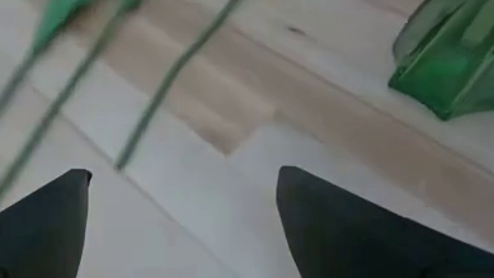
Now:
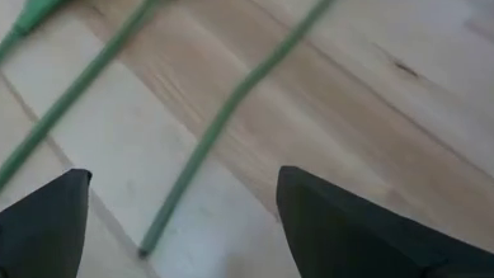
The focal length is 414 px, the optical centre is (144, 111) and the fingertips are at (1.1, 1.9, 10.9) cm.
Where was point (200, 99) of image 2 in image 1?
[153, 75]
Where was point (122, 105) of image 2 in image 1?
[103, 86]
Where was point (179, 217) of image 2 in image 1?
[141, 144]
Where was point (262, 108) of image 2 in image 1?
[194, 73]
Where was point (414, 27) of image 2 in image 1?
[304, 0]
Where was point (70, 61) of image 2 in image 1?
[68, 64]
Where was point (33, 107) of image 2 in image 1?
[49, 97]
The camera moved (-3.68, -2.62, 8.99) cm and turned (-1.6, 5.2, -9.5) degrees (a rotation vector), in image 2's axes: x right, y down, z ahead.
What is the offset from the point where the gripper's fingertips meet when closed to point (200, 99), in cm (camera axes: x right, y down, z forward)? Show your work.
In image 1: (153, 75)
Lens distortion: small
Corrected for the turn = (153, 75) rotated by (1.6, -5.2, 9.5) degrees = (122, 62)
Shift in x = 122 - 200 = -78 px
Pixels from centre = 122 - 144 = -22 px
Depth = (focal length · move right - pixels from centre · move ahead) / shift = (414 · (-3.68) - (-22) · 8.99) / (-78) = (-1523.52 - (-197.78)) / (-78) = -1325.74 / (-78) = 17.0 cm
Right of the camera = (x - centre x) · depth / focal length = (200 - 144) · 17.0 / 414 = 2.3 cm
Down from the camera = (y - centre y) · depth / focal length = (99 - 111) · 17.0 / 414 = -0.5 cm
Offset = (right, down, depth) - fingertips = (2.3, -0.5, 17.0) - (1.1, 1.9, 10.9) = (1.2, -2.4, 6.1) cm
Between the fingers? no
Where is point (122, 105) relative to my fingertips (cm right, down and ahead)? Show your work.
In image 1: (103, 86)
Lens distortion: small
Corrected for the turn = (103, 86) rotated by (1.6, -5.2, 9.5) degrees = (70, 64)
Shift in x = 70 - 122 = -52 px
Pixels from centre = 70 - 144 = -74 px
Depth = (focal length · move right - pixels from centre · move ahead) / shift = (414 · (-3.68) - (-74) · 8.99) / (-52) = (-1523.52 - (-665.26)) / (-52) = -858.26 / (-52) = 16.5 cm
Right of the camera = (x - centre x) · depth / focal length = (122 - 144) · 16.5 / 414 = -0.9 cm
Down from the camera = (y - centre y) · depth / focal length = (105 - 111) · 16.5 / 414 = -0.2 cm
Offset = (right, down, depth) - fingertips = (-0.9, -0.2, 16.5) - (1.1, 1.9, 10.9) = (-2.0, -2.1, 5.6) cm
Between the fingers? no
